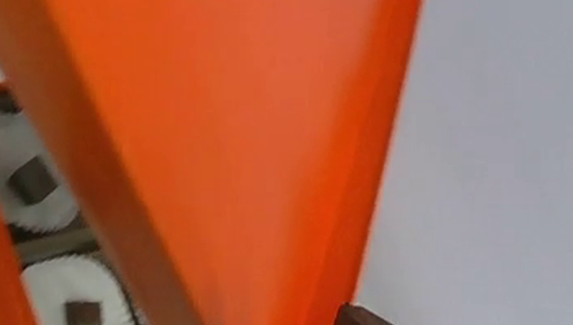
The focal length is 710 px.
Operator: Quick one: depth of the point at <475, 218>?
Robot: 67.5 centimetres.
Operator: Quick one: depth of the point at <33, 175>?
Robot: 46.4 centimetres.
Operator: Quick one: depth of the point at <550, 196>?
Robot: 64.1 centimetres.
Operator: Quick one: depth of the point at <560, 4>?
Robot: 60.8 centimetres.
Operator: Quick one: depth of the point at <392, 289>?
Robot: 73.1 centimetres.
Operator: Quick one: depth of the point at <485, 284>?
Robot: 68.4 centimetres.
